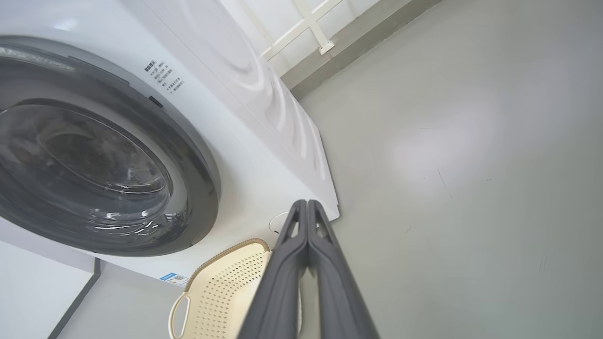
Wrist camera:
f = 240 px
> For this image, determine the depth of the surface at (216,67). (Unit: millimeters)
384
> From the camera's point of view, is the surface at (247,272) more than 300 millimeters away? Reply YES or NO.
YES
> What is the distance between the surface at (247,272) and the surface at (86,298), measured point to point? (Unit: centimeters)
142.6
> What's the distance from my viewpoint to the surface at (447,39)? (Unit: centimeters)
73.1
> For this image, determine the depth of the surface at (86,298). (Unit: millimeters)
1321
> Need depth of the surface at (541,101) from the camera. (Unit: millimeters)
434
